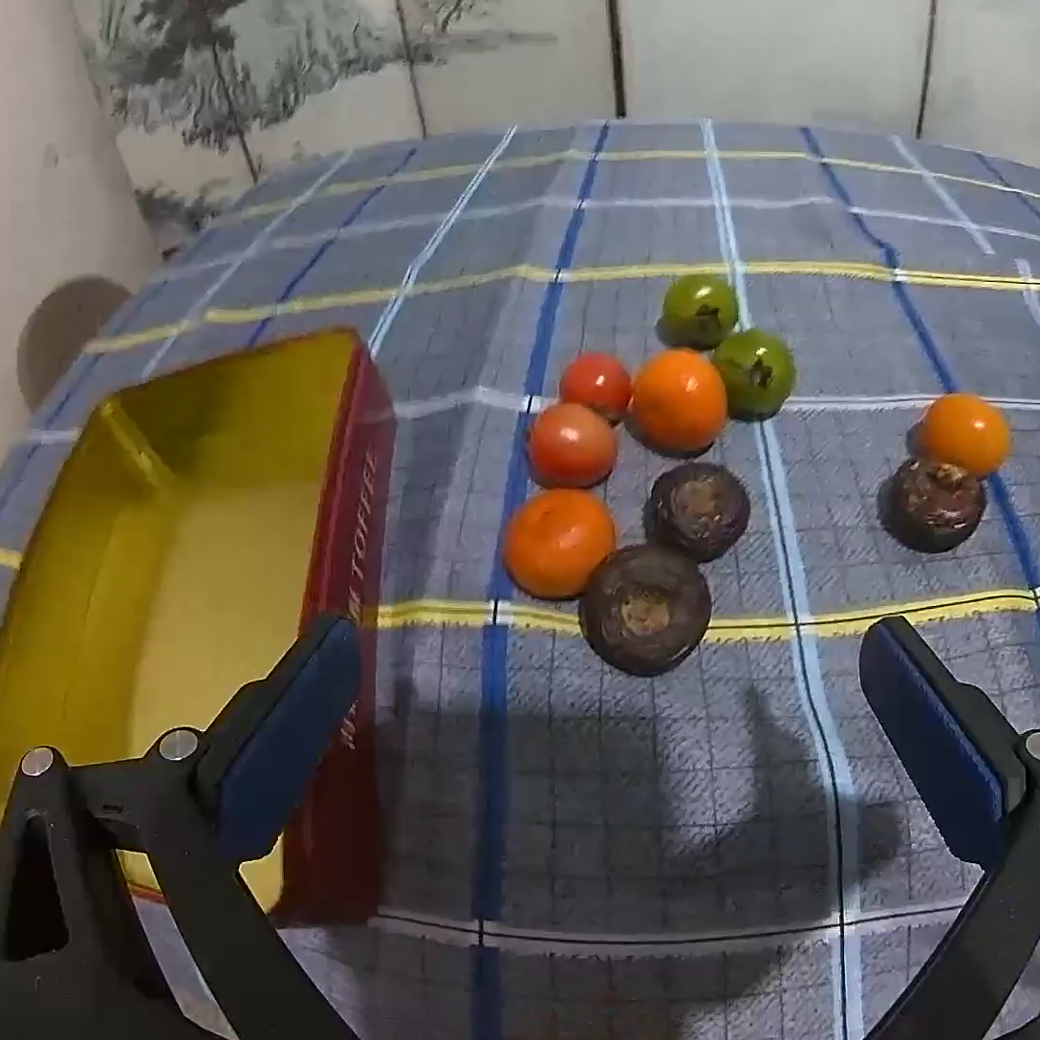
1. Suppose a light puff of air blows the dark brown wrinkled fruit near <933, 505> slightly toward the camera's left. Do the dark brown wrinkled fruit near <933, 505> and the dark brown round fruit near <646, 608> end up further apart or closer together?
Closer together
2. To list the dark brown wrinkled fruit near <933, 505> after the green tomato near <752, 362> when naming things across the image from one edge to the other, which edge, right or left, do you begin at?
Left
